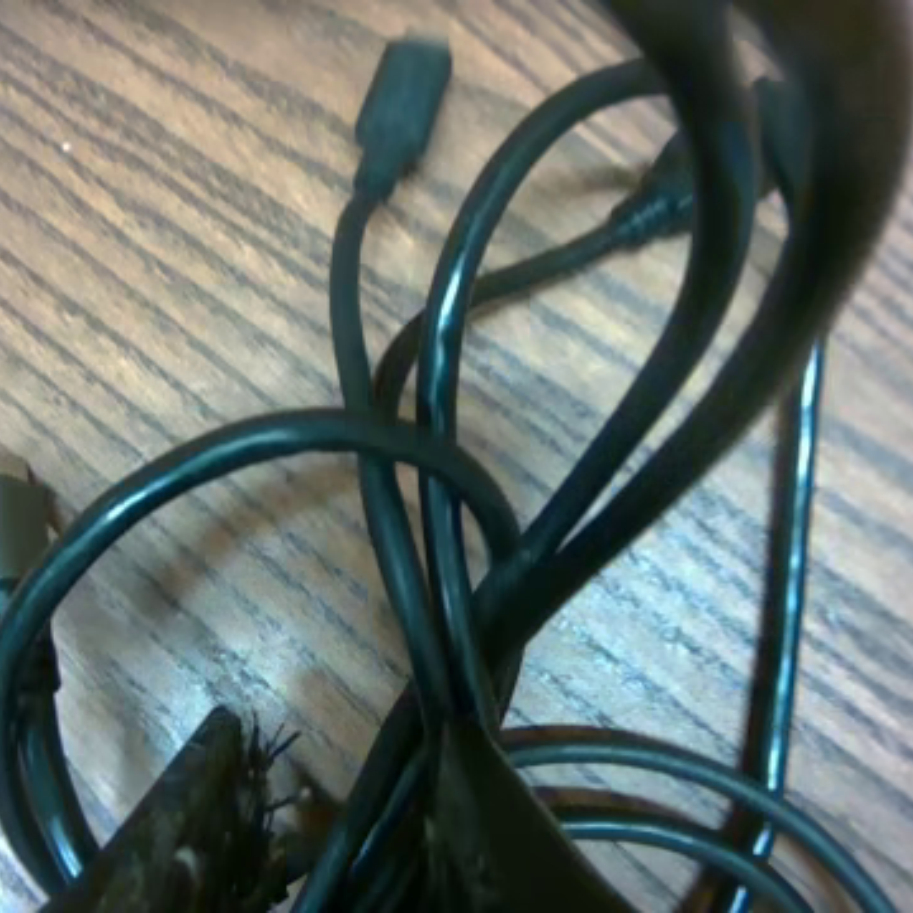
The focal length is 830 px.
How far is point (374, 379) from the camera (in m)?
0.13
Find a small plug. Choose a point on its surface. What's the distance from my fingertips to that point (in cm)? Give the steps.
Where the fingertips would meet: at (358, 754), depth ~ 9.5 cm
Small plug: at (414, 62), depth ~ 14.4 cm
Ahead = object depth - fingertip depth = 14.4 - 9.5 = 4.9 cm
Right of the fingertips ~ 1.0 cm
Down from the fingertips ~ -10.3 cm
Total distance = sqrt(ahead**2 + right**2 + down**2) = sqrt(4.9**2 + 1.0**2 + (-10.3)**2) = 11.4 cm
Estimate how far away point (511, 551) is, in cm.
10.7
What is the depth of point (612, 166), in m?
0.14
